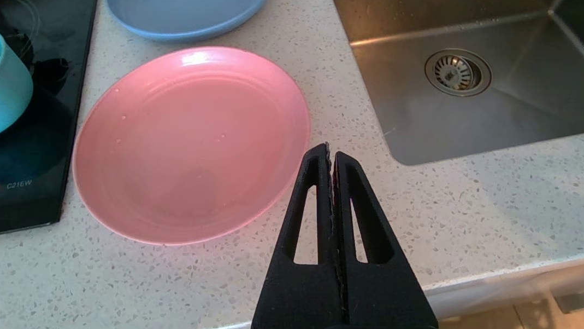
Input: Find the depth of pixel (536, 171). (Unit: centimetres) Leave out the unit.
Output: 29.0
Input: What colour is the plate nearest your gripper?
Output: Pink
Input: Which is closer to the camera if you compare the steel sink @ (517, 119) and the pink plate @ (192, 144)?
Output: pink plate
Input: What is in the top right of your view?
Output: A metal sink
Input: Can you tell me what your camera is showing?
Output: I see a pink plate and part of a blue plate on a pale speckled counter, between a black hob on the left and a steel sink on the right, with my black gripper in front.
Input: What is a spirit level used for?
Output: A spirit level is used to check whether a surface is perfectly horizontal or vertical.
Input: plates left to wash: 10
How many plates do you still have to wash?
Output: I have 10 plates left to wash.
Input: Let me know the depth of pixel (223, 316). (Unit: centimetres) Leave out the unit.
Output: 24.0
